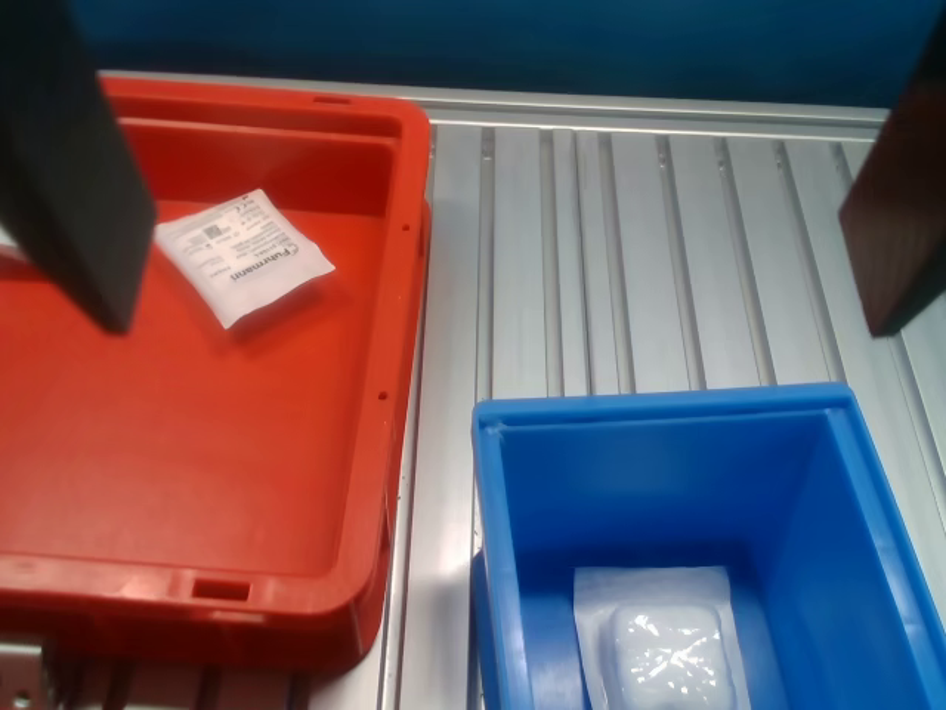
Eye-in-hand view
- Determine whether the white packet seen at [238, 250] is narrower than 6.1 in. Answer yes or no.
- Yes
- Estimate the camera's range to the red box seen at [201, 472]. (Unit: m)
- It's roughly 0.459 m from the lens.
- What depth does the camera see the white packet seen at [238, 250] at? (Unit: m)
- 0.510 m.
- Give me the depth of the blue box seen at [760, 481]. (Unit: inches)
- It's 15.4 in away.
